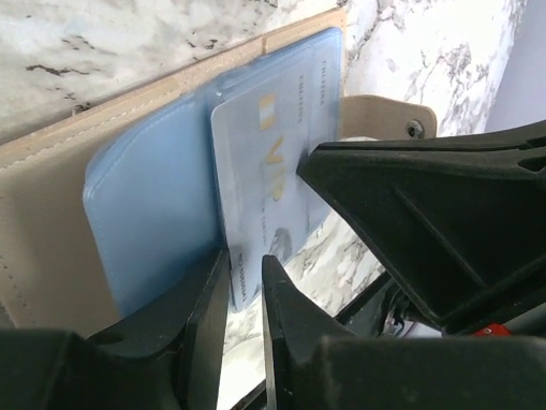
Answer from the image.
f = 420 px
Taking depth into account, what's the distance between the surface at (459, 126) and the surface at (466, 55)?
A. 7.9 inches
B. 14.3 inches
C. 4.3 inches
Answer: C.
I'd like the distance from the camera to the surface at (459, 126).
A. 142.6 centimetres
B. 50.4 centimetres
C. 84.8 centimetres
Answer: B.
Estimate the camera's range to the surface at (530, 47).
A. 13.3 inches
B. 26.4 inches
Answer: B.
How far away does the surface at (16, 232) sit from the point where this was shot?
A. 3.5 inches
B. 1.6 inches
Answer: A.
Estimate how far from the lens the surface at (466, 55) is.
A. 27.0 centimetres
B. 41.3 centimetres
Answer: B.
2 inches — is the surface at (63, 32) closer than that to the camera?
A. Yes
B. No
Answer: B.
